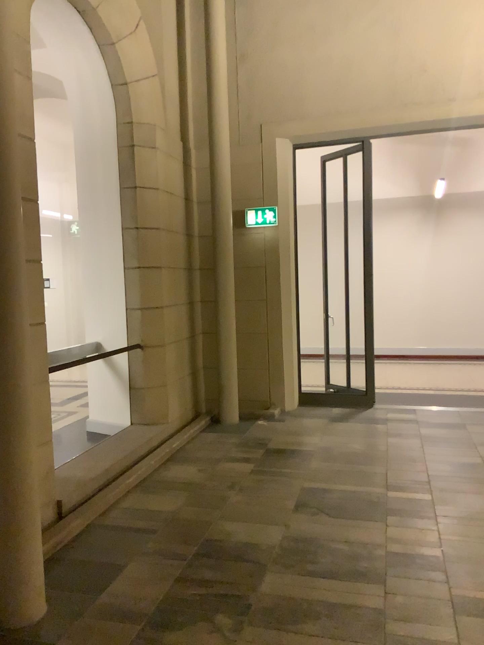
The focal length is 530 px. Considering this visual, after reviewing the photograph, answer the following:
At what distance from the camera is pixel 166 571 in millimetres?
2820

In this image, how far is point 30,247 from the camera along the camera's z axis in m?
2.43

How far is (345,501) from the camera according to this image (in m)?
3.62

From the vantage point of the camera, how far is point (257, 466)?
14.4 feet

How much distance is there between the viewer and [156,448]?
4758 millimetres

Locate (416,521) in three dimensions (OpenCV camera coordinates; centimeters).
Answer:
(108, 127, 330)

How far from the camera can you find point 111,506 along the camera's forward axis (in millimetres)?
3631

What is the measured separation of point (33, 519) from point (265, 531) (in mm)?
1409

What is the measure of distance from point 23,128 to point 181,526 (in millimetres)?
2439

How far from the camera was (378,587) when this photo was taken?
8.62 ft

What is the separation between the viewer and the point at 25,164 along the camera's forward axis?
2.40 m

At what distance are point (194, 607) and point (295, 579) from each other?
21.0 inches

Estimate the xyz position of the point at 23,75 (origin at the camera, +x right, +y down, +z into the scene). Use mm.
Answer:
(-976, -1073, 2389)

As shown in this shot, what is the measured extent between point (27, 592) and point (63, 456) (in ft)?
7.10

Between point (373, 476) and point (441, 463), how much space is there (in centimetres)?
62

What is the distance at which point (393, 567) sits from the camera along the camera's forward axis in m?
2.80

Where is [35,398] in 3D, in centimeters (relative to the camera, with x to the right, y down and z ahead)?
(-95, 38, 246)
